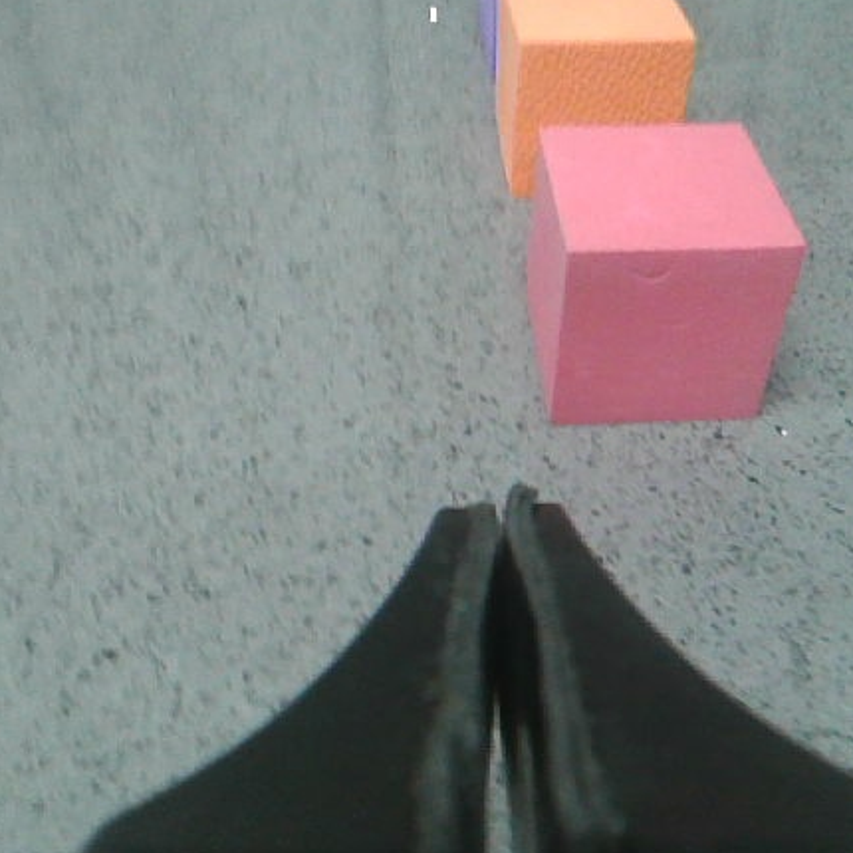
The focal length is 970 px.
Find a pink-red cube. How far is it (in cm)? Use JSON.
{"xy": [665, 254], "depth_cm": 23.4}
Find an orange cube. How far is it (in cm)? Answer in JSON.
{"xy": [596, 36], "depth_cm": 32.2}
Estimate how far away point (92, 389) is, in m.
0.28
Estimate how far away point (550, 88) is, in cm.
33.0
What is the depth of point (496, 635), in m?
0.11
